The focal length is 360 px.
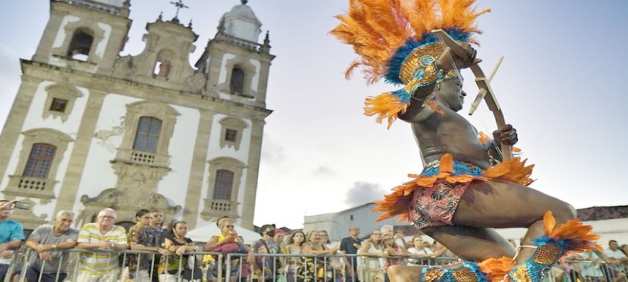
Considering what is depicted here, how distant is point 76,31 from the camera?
18500mm

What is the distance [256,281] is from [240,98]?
49.5 ft

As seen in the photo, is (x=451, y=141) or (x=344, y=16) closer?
(x=451, y=141)

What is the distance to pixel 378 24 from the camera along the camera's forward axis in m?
2.52

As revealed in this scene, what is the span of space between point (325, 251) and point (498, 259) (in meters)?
4.94

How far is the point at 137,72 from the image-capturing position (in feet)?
61.1

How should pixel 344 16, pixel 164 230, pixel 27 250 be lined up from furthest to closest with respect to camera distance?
1. pixel 164 230
2. pixel 27 250
3. pixel 344 16

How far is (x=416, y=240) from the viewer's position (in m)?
7.39

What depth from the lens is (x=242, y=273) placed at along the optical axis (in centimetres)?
592

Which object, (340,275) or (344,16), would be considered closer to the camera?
(344,16)

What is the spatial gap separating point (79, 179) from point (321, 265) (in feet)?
44.6

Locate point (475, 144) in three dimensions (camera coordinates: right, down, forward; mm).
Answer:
(1013, 22, 2273)

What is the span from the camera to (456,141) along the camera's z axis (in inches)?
88.0

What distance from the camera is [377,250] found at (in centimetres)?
672

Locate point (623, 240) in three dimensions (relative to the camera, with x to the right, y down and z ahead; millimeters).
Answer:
(8569, 2758, 10016)

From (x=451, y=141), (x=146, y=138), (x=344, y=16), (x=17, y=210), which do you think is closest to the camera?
(x=451, y=141)

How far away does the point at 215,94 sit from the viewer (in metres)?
19.8

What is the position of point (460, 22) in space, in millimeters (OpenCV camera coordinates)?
(972, -789, 2396)

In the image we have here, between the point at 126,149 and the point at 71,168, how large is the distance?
2224 mm

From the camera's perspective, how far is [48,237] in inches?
195

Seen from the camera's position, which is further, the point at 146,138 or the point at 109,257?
the point at 146,138

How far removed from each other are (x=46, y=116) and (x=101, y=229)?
1413 centimetres

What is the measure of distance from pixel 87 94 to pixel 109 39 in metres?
3.58
